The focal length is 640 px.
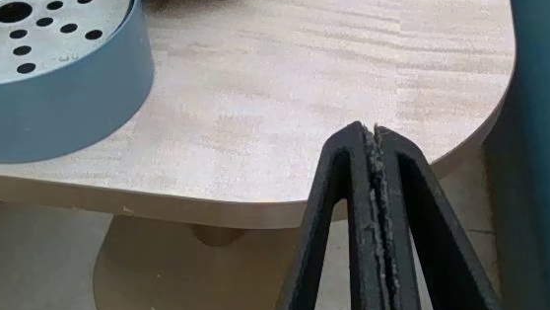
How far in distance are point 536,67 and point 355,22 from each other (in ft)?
1.683

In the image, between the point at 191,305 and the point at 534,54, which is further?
the point at 191,305

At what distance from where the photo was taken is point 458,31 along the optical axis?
14.78 inches

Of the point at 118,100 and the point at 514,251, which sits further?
the point at 514,251

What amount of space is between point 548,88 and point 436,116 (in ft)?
1.699

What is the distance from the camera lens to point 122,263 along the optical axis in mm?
1109

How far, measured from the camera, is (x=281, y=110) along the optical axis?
333 millimetres

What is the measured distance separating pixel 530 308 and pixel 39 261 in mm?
818

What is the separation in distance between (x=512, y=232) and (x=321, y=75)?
0.560 meters

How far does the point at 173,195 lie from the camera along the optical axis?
11.71 inches

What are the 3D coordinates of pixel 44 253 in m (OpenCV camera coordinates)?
(-0.402, 0.172, 1.132)

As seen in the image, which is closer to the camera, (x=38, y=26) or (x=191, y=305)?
(x=38, y=26)

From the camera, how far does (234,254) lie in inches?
44.08

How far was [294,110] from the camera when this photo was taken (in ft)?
1.092

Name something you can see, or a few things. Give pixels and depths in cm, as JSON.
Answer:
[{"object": "blue drip tray", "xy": [17, 49], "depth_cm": 29.6}]

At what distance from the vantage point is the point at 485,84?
0.345 metres

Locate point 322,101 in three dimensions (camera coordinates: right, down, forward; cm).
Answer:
(2.6, -2.8, 33.7)

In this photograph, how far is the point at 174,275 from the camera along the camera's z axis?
3.590 ft
